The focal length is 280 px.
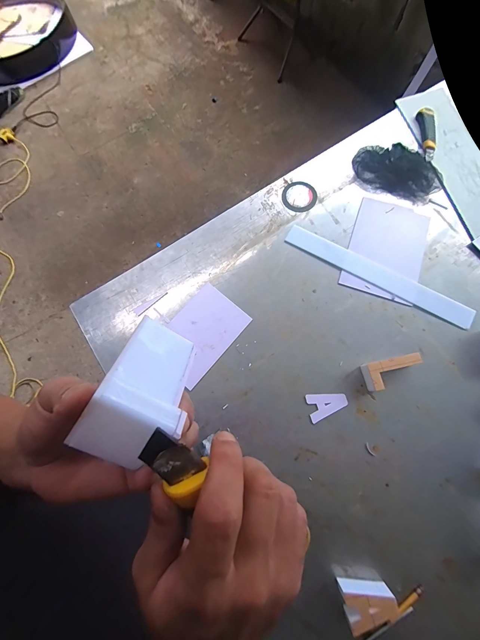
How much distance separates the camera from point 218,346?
63.1 cm

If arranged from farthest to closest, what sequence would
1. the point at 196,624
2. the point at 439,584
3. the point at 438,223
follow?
1. the point at 438,223
2. the point at 439,584
3. the point at 196,624

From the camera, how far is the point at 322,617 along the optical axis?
1.617 feet

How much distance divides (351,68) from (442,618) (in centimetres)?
245.3

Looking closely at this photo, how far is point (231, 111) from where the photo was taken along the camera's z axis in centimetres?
186.8

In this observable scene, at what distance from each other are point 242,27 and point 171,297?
8.012 ft

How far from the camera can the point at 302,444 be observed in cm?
57.2

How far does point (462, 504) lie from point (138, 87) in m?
2.712

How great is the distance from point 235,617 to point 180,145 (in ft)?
7.000

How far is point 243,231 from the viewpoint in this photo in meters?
0.711

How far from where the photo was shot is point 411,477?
1.826 feet

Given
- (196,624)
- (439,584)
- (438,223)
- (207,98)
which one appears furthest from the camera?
(207,98)

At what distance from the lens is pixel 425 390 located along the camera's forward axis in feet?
1.960

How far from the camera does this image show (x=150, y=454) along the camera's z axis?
13.4 cm

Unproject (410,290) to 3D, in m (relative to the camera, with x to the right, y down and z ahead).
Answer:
(0.395, -0.069, 0.653)

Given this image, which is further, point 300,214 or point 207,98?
point 207,98

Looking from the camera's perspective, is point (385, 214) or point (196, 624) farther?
point (385, 214)

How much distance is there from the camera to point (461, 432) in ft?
1.896

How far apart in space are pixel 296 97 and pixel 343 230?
5.462ft

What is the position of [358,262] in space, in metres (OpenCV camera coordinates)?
(0.286, -0.139, 0.677)

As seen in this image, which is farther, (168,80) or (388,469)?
(168,80)

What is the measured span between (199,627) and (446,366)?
2.186 feet

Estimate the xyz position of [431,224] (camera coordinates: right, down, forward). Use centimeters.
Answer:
(47.2, -23.5, 69.3)
